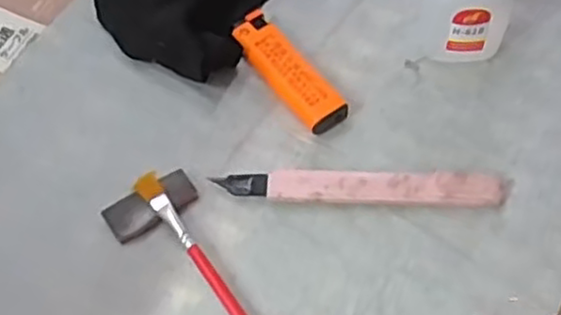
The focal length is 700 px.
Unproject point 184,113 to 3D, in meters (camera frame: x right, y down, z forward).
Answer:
(-0.050, -0.023, 0.371)

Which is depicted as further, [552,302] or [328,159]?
[328,159]

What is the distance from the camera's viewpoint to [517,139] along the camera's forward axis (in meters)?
0.355

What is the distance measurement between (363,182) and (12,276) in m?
0.169

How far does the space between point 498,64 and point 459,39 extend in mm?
33

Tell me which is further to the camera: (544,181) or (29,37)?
(29,37)

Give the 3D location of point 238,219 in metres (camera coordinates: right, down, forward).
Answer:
(-0.020, 0.030, 0.339)

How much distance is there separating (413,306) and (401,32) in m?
0.159

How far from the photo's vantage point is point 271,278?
12.71 inches

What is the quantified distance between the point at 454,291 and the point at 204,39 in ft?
0.576

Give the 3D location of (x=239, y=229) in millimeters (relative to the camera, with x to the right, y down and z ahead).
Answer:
(-19, 35, 336)

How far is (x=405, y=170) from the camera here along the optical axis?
0.349 m

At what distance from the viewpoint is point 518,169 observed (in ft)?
1.135

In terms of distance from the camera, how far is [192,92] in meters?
0.378

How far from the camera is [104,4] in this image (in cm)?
39.5

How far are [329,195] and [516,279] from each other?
0.094m

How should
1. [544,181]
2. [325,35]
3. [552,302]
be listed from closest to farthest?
[552,302] < [544,181] < [325,35]

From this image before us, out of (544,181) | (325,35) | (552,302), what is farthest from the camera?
(325,35)

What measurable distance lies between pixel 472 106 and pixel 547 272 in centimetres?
9.6

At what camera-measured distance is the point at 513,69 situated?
38.0 cm

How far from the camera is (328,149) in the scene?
1.171 feet

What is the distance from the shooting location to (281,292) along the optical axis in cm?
31.9
